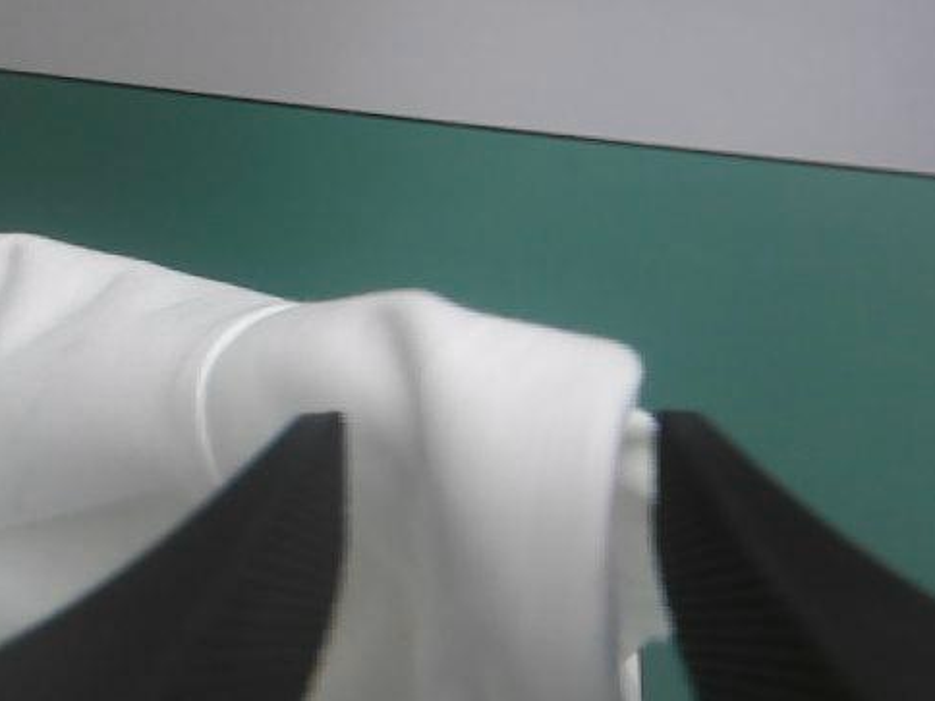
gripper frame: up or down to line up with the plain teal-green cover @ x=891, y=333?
down
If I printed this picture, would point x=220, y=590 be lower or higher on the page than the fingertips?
lower
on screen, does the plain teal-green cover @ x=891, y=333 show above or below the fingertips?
above
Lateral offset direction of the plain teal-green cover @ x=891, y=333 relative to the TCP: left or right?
right
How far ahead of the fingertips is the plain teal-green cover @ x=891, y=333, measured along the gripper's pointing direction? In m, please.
about 0.174 m
